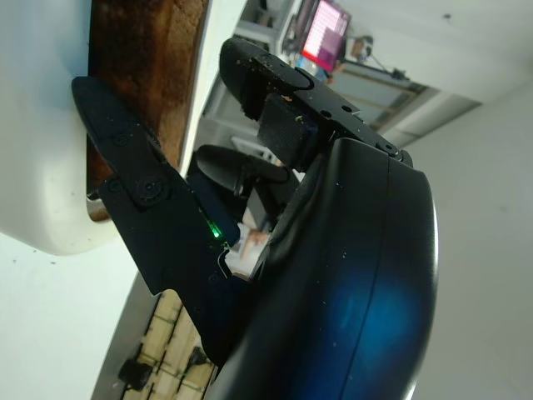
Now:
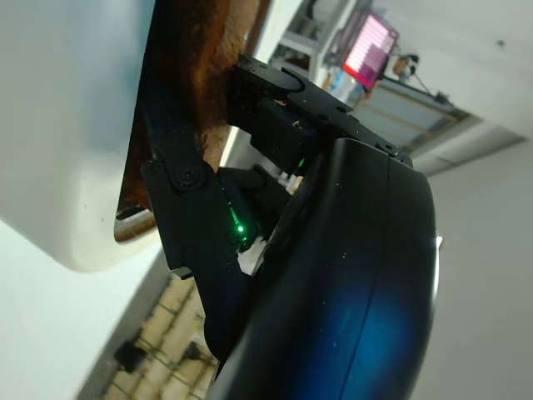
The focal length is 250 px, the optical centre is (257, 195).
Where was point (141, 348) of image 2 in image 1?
[144, 364]
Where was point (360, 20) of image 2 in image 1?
[312, 5]
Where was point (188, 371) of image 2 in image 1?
[196, 376]
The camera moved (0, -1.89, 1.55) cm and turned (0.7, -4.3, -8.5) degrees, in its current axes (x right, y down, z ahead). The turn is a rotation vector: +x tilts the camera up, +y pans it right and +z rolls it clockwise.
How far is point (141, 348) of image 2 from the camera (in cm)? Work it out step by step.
Same point in image 1: (144, 364)
Lens distortion: small
Without the rotation = (144, 364) rotated by (-0.7, 4.3, 8.5) degrees = (142, 346)
Shift in y = 346 - 348 = -2 px, too small to triangulate
Depth by eye: about 299.9 cm
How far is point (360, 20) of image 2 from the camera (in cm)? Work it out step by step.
Same point in image 1: (312, 5)
Lens distortion: small
Without the rotation = (312, 5) rotated by (-0.7, 4.3, 8.5) degrees = (359, 17)
Shift in y = 17 - 20 = -3 px, too small to triangulate
Depth by eye: about 146.3 cm
